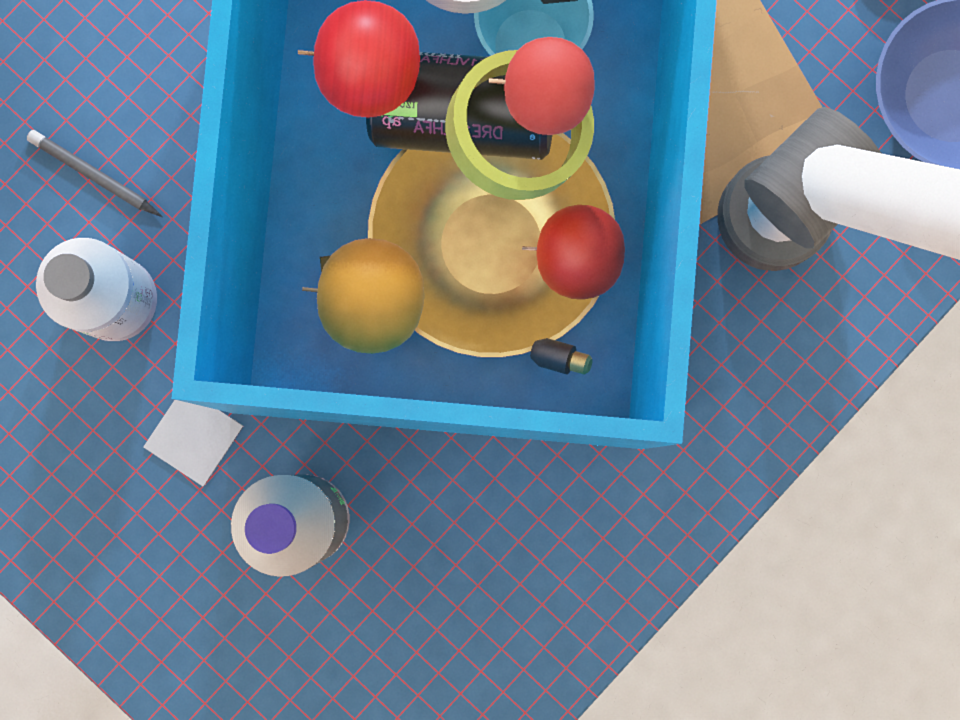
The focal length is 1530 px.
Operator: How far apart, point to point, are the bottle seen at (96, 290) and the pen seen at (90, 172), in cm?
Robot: 14.6cm
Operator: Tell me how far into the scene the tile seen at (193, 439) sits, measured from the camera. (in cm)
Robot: 111.2cm
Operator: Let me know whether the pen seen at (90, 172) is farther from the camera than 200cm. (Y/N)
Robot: N
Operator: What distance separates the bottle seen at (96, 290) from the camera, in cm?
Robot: 101.1cm
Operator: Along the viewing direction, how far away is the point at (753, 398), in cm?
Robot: 111.8cm
